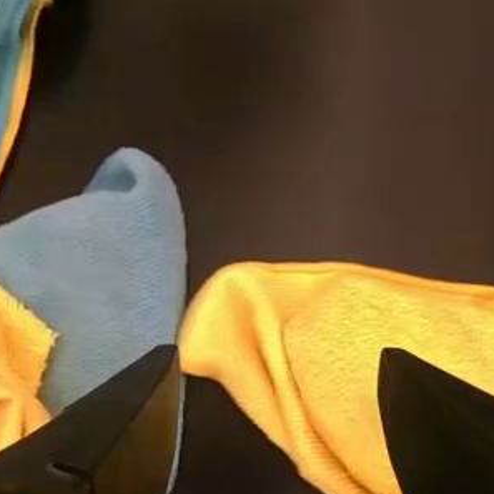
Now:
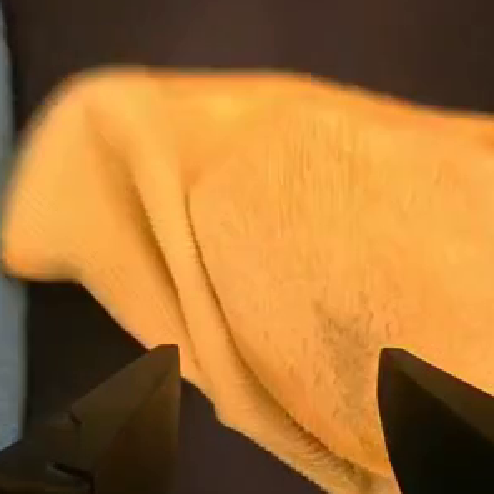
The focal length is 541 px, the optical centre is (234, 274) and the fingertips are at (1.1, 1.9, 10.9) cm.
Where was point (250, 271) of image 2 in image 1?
[320, 375]
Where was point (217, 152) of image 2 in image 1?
[300, 305]
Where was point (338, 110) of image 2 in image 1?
[372, 281]
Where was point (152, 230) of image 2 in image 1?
[261, 351]
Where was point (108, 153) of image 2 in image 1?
[238, 307]
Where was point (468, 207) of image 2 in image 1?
[462, 339]
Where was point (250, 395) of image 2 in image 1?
[319, 454]
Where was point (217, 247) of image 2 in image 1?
[299, 361]
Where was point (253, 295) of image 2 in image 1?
[322, 389]
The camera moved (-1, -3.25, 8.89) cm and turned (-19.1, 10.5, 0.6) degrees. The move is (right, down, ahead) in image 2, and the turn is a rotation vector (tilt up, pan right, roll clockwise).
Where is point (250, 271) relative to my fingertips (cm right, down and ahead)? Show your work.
In image 1: (320, 375)
Lens distortion: small
With the camera's turn undone = (320, 375) rotated by (19.1, -10.5, -0.6) degrees = (219, 192)
Shift in y = 192 - 271 = -79 px
Pixels from centre = 192 - 274 = -82 px
Depth = (focal length * move down - pixels from centre * move ahead) / shift = (541 * (-3.25) - (-82) * 8.89) / (-79) = (-1758.25 - (-728.98)) / (-79) = -1029.27 / (-79) = 13.0 cm
Right of the camera = (x - centre x) * depth / focal length = (250 - 234) * 13.0 / 541 = 0.4 cm
Down from the camera = (y - centre y) * depth / focal length = (271 - 274) * 13.0 / 541 = -0.1 cm
From the fingertips = (right, down, depth) - fingertips = (0.4, -0.1, 13.0) - (1.1, 1.9, 10.9) = (-0.7, -2.0, 2.1) cm
Between the fingers? no
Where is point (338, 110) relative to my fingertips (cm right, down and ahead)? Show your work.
In image 1: (372, 281)
Lens distortion: small
With the camera's turn undone = (372, 281) rotated by (19.1, -10.5, -0.6) degrees = (273, 96)
Shift in x = 273 - 338 = -65 px
Pixels from centre = 273 - 234 = 39 px
Depth = (focal length * move right - pixels from centre * move ahead) / shift = (541 * (-1) - 39 * 8.89) / (-65) = (-541 - 346.71) / (-65) = -887.71 / (-65) = 13.7 cm
Right of the camera = (x - centre x) * depth / focal length = (338 - 234) * 13.7 / 541 = 2.6 cm
Down from the camera = (y - centre y) * depth / focal length = (110 - 274) * 13.7 / 541 = -4.2 cm
From the fingertips = (right, down, depth) - fingertips = (2.6, -4.2, 13.7) - (1.1, 1.9, 10.9) = (1.5, -6.1, 2.8) cm
Between the fingers? no
